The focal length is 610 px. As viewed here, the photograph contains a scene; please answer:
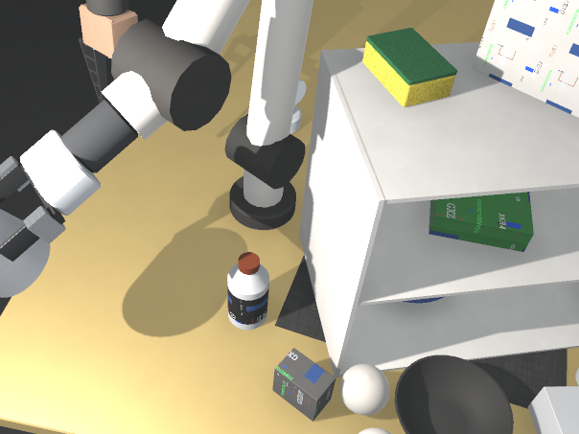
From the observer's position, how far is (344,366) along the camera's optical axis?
873mm

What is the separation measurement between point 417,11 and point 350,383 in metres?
1.130

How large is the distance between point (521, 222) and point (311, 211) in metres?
0.299

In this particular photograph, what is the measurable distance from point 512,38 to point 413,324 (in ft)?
1.429

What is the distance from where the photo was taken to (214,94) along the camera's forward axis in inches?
25.85

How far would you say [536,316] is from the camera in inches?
37.63

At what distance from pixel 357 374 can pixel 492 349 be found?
0.237m

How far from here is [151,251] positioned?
99.7cm

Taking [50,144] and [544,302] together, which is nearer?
[50,144]

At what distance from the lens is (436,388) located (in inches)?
33.72

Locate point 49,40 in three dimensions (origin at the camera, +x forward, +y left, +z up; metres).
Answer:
(2.680, 1.082, 0.795)

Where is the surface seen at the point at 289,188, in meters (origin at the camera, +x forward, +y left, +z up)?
(1.070, 0.001, 0.051)

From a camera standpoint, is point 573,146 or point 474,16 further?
point 474,16

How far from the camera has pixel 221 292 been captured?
0.952 m

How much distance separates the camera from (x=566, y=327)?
946 mm

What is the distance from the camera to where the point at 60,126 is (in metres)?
2.286

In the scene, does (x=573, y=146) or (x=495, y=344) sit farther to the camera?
(x=495, y=344)
